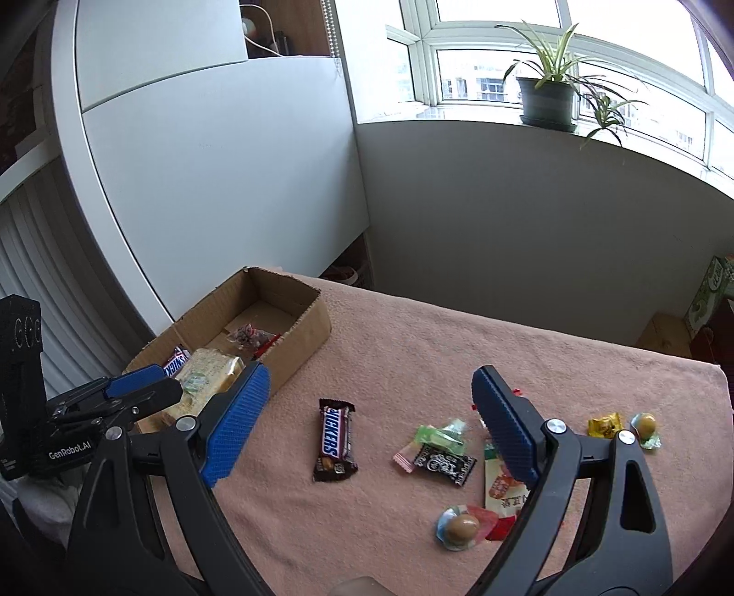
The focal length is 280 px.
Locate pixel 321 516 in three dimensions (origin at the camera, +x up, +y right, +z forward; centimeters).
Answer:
(-19.2, -4.0, 17.9)

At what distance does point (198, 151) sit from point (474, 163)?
0.587 metres

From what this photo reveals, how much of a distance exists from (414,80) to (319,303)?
1291mm

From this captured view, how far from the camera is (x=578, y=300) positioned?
65.5 cm

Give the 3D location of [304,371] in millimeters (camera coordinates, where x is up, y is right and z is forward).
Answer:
(-95, -74, 312)

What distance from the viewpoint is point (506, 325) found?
31.5 cm

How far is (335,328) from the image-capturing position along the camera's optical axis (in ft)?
1.178

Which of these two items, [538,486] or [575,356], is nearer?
[538,486]

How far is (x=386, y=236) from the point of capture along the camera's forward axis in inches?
33.99

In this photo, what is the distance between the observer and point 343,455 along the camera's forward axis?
0.700ft

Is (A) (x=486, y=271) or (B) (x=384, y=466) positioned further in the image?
(A) (x=486, y=271)

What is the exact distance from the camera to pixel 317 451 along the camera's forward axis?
0.232 metres

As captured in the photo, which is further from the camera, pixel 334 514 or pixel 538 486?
pixel 334 514

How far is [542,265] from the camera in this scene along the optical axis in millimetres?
660

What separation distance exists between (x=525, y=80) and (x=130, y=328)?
959 mm

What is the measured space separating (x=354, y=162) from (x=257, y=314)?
523 millimetres

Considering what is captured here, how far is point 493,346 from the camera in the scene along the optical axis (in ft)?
0.976

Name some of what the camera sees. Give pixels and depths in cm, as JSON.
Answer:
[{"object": "white cabinet", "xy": [220, 173], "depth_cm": 39.1}, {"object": "pink cloth", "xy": [413, 349], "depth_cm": 31.4}, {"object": "cardboard box", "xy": [312, 330], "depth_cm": 31.0}, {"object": "potted plant", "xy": [548, 91], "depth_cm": 40.1}]
